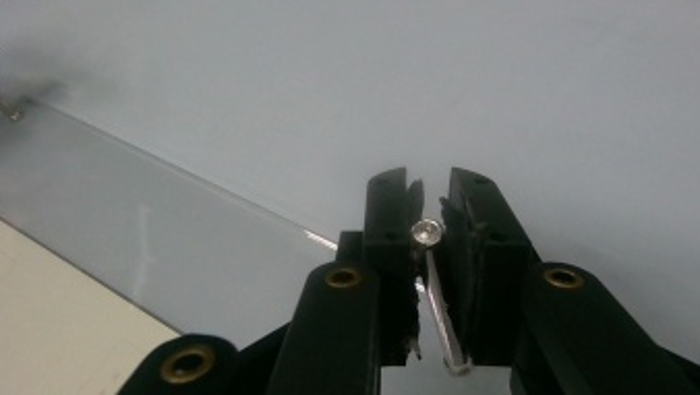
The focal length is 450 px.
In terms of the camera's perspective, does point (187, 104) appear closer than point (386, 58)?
No

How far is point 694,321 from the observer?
115 mm

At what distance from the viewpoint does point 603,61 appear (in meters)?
0.180

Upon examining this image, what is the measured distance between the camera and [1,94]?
0.328 metres

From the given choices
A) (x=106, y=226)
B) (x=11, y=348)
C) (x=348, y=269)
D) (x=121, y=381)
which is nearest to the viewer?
(x=348, y=269)

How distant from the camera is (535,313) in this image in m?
0.065

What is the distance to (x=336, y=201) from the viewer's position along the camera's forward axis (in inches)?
7.02

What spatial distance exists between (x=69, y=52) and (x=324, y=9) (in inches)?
7.94

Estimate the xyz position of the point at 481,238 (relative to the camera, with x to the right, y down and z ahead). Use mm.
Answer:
(22, 7, 75)

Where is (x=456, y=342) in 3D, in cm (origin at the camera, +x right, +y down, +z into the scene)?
(2.0, 2.7, 8.2)

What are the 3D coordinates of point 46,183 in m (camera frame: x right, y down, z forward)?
(-0.157, -0.008, 0.245)

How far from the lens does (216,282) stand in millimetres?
172

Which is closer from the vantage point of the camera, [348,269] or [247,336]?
[348,269]

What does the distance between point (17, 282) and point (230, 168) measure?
0.103 meters

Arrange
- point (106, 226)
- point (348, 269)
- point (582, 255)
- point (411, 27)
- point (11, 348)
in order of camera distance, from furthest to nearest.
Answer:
point (411, 27) → point (106, 226) → point (11, 348) → point (582, 255) → point (348, 269)

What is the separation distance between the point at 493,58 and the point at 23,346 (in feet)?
0.743

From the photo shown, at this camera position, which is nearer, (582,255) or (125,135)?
(582,255)

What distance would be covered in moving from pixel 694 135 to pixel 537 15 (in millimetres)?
97

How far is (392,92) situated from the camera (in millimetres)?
208

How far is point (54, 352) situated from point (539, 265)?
0.180 m

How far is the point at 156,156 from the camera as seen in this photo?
0.232 meters

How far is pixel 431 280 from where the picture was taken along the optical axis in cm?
8.7

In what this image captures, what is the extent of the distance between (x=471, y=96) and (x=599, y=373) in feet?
0.513
